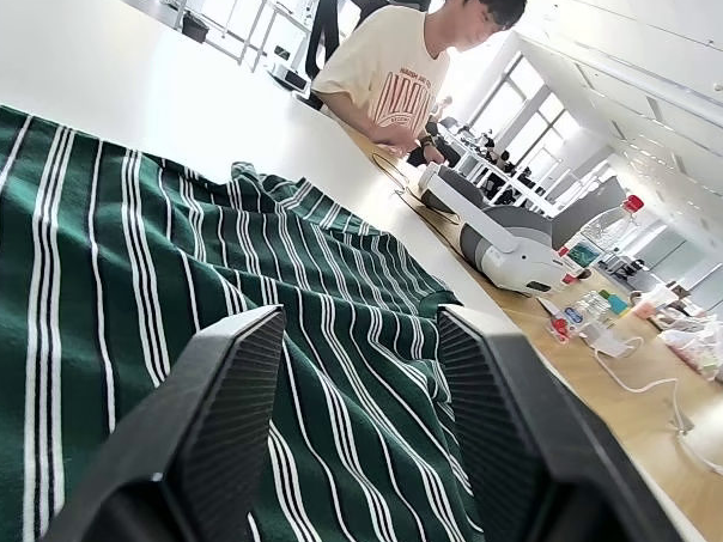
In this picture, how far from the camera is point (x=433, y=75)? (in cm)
109.3
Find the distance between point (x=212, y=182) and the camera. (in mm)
326
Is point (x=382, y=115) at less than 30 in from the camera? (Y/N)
N
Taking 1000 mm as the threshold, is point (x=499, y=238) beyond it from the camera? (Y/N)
N
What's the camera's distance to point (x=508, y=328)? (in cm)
7.6
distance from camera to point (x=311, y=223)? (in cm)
38.3
